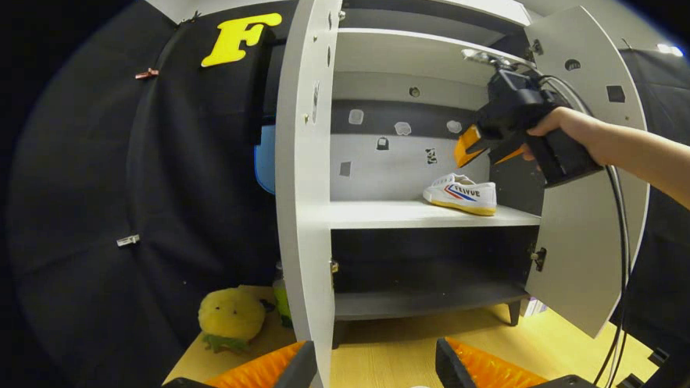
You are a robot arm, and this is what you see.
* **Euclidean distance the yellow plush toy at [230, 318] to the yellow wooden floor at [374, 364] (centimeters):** 32.0
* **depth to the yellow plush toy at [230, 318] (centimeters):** 42.5
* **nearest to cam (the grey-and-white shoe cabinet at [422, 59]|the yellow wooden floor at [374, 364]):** yellow wooden floor
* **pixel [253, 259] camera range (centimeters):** 81.0
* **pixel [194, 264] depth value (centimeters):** 76.8
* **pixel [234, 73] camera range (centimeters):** 73.9
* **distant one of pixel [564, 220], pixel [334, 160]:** pixel [334, 160]
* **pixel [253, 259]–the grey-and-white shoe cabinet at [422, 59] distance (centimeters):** 87.4
